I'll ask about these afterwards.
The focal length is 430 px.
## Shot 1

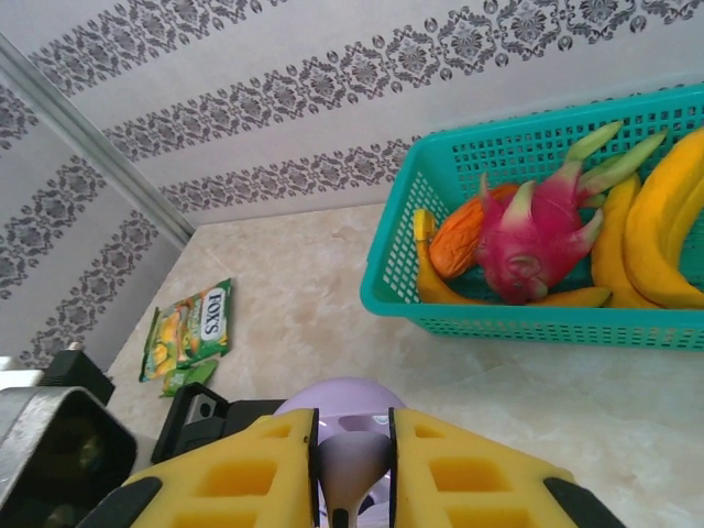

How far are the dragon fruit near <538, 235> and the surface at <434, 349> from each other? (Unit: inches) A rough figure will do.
6 in
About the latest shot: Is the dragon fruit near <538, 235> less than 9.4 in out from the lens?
no
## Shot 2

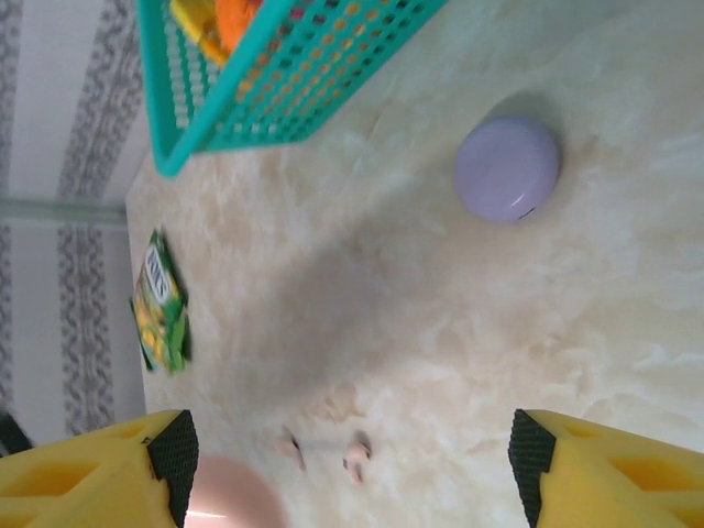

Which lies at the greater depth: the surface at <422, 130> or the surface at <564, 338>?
the surface at <422, 130>
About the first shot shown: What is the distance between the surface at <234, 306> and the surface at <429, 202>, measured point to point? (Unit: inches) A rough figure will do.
13 in
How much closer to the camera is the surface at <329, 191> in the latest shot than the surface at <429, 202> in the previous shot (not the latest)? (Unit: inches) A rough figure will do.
8 in
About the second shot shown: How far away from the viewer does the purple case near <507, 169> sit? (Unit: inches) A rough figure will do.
7 in
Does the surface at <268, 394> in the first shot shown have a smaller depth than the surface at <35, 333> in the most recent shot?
yes
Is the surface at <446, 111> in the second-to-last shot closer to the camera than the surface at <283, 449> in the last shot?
no
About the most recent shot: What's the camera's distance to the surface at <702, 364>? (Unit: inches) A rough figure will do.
6 in
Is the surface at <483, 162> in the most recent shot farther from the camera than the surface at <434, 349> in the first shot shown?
no
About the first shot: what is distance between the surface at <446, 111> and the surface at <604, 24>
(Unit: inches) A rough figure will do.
7 in
